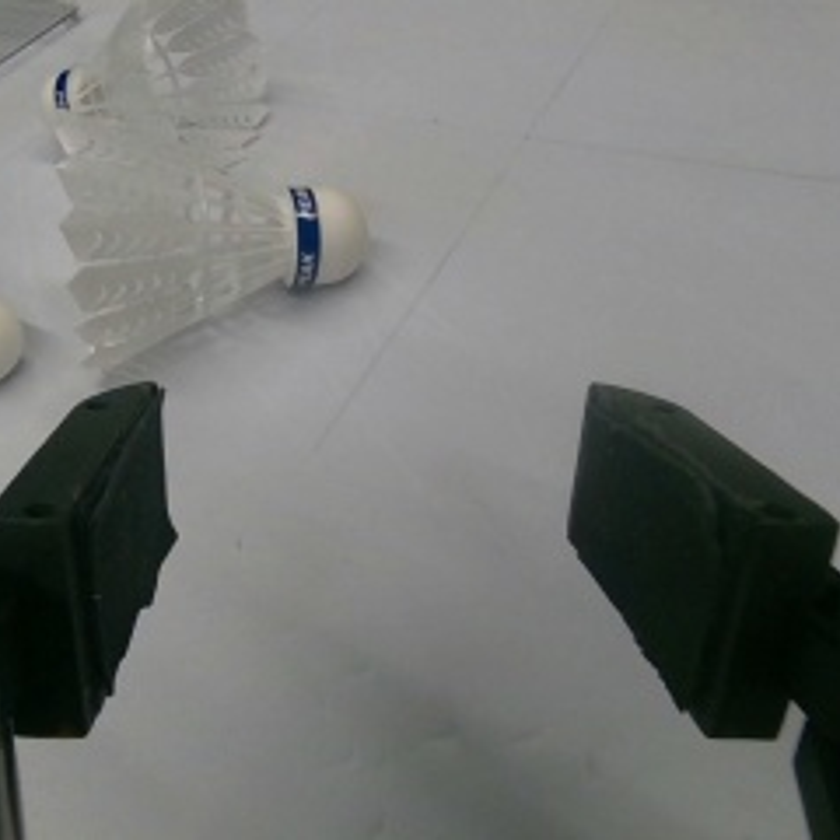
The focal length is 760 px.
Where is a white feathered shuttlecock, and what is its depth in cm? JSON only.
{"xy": [148, 89], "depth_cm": 23.4}
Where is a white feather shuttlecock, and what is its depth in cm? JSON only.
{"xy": [183, 236], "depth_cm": 17.6}
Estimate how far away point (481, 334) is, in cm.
18.9
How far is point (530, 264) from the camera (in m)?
0.203
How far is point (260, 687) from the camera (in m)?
0.141
